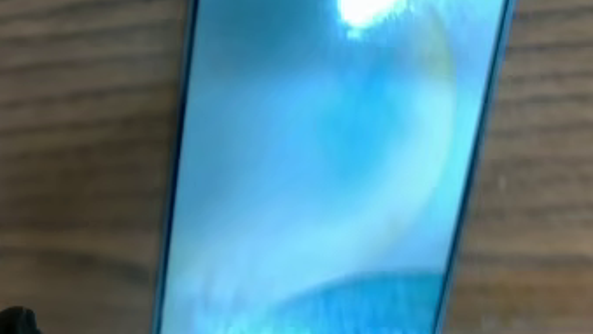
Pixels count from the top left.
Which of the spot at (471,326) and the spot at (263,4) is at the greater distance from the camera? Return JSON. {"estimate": "spot at (471,326)"}
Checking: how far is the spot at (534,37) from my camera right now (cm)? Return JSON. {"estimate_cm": 14.3}
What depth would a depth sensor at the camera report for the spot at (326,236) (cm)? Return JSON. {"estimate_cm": 14.6}
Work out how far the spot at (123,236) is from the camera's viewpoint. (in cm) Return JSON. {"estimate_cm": 15.3}
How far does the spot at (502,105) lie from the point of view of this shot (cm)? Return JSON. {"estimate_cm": 14.7}
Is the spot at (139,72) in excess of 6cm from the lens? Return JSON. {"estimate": true}
